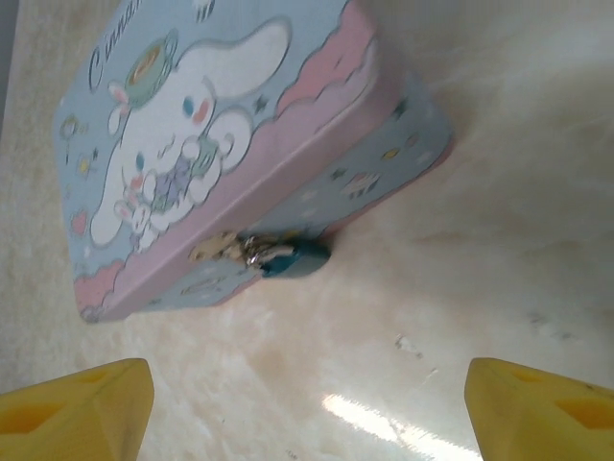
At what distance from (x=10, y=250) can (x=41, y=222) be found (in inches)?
3.88

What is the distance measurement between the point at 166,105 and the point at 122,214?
0.163 feet

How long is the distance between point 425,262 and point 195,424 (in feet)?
0.573

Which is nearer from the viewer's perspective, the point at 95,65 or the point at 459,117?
the point at 459,117

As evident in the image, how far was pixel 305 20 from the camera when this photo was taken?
107mm

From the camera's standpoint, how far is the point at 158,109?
148mm

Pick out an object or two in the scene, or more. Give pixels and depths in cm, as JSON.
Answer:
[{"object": "blue-teal padlock", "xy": [294, 257], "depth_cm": 16.3}]

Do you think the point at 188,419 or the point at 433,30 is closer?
the point at 433,30

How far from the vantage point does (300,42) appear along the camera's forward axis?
0.107m

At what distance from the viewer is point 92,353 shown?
1.033ft

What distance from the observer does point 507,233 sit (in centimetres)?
13.8

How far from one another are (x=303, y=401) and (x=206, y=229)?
10.6 centimetres

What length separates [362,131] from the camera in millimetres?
104

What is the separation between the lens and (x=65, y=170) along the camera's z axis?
0.195 meters

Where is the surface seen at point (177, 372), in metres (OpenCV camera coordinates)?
(-0.085, 0.090, 0.246)

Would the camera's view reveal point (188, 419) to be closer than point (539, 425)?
No

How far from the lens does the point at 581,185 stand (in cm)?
12.6

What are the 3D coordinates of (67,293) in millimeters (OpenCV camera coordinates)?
(-227, 56, 354)
